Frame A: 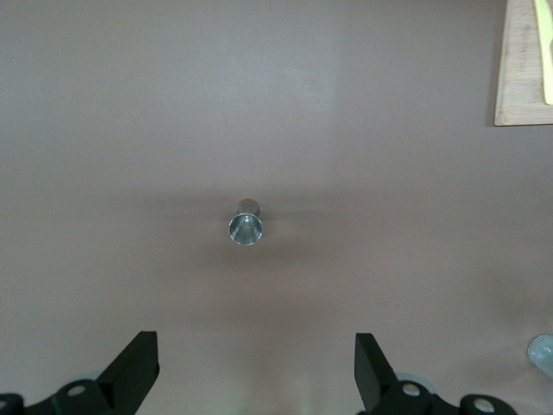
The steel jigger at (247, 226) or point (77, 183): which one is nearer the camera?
steel jigger at (247, 226)

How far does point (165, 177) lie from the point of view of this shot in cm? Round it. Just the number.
57

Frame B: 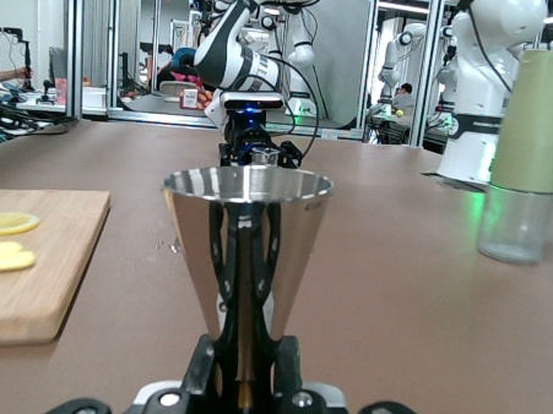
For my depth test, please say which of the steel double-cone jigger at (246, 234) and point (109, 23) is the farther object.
point (109, 23)

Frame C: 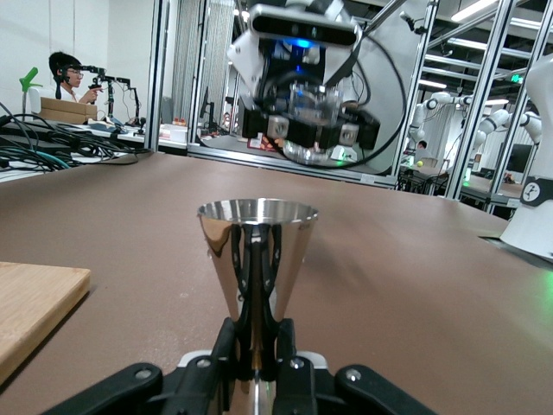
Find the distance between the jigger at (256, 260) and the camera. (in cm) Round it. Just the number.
11

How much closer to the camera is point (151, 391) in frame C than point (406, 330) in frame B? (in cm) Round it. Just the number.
25

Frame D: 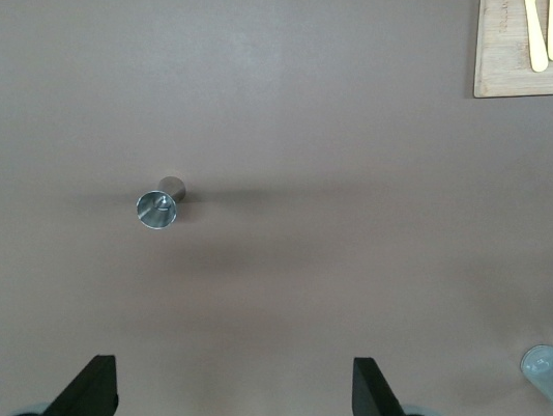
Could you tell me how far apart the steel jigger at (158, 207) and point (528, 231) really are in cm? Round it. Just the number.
58

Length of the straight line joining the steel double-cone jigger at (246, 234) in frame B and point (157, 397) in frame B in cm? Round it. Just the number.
5

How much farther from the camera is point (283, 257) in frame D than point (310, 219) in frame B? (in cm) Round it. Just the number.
51

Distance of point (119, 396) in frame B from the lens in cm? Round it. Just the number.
26

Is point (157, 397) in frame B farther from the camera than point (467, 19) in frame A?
No

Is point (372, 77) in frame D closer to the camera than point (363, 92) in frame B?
Yes

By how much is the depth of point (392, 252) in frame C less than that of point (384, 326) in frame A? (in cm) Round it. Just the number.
13

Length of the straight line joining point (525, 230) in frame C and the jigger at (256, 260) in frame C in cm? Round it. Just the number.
73

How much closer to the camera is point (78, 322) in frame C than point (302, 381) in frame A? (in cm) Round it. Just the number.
44

